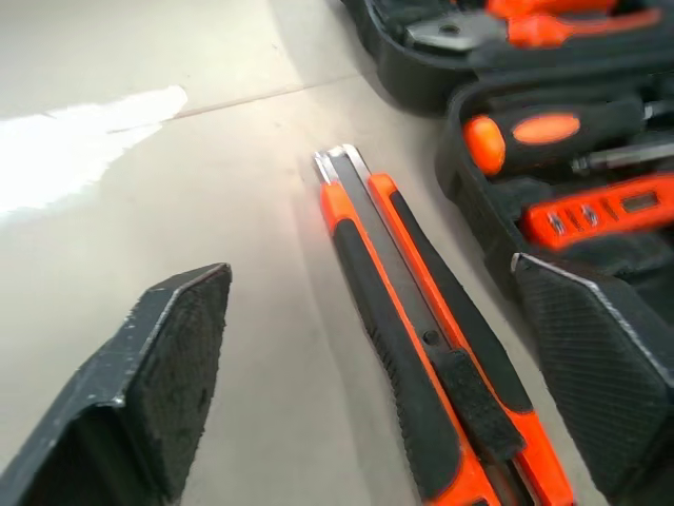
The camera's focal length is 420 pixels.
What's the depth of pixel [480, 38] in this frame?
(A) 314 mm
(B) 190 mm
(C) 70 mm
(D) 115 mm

(B)

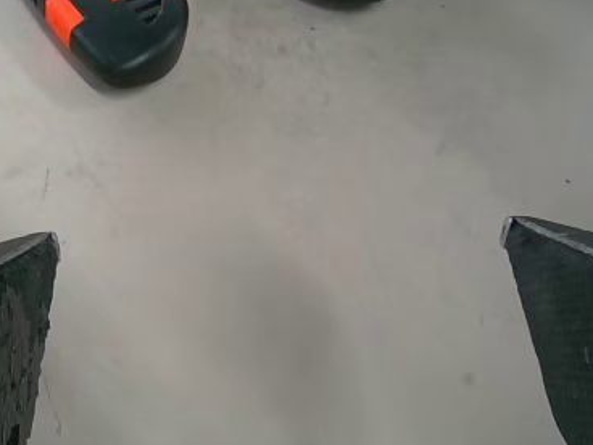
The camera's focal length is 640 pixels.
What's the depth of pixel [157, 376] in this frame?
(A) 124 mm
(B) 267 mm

(A)

